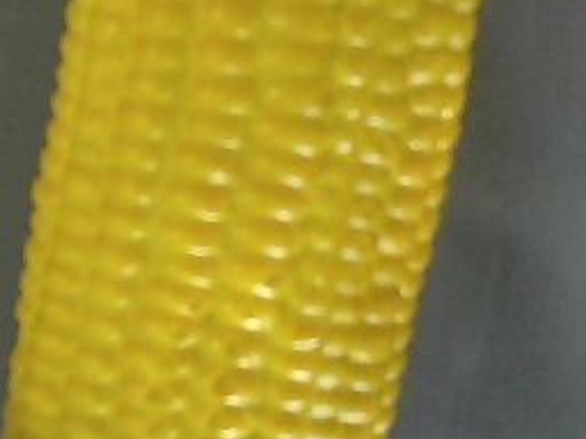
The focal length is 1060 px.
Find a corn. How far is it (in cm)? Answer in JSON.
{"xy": [266, 51], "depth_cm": 11.8}
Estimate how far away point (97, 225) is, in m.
0.12
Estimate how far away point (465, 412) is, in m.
0.16
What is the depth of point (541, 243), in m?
0.16
